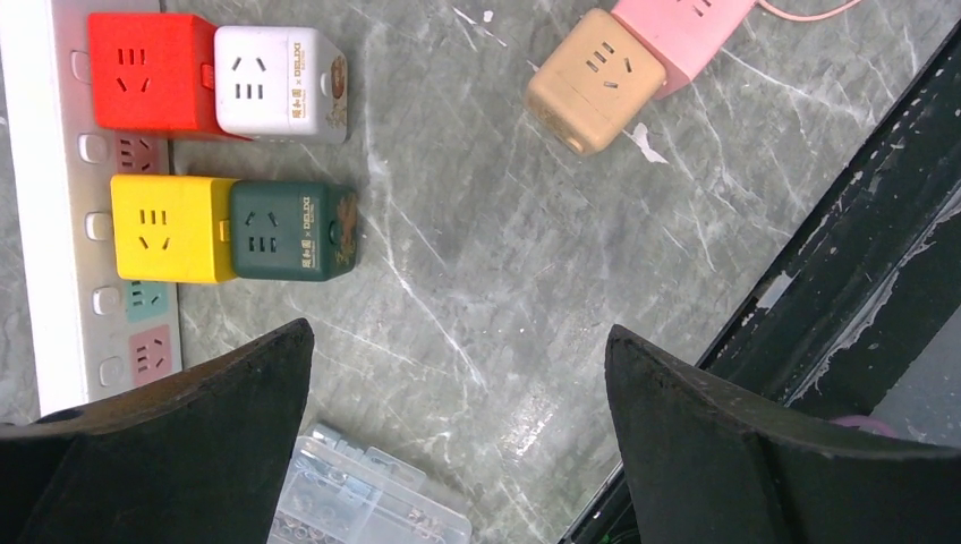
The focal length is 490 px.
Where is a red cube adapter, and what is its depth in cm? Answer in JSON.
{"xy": [151, 48], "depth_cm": 25.3}
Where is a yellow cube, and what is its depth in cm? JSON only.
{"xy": [171, 209], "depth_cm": 26.5}
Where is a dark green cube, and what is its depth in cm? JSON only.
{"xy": [291, 215], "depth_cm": 27.2}
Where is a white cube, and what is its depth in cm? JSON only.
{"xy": [278, 62], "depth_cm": 26.1}
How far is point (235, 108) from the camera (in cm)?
26.5
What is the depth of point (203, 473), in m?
0.089
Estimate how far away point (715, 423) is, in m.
0.080
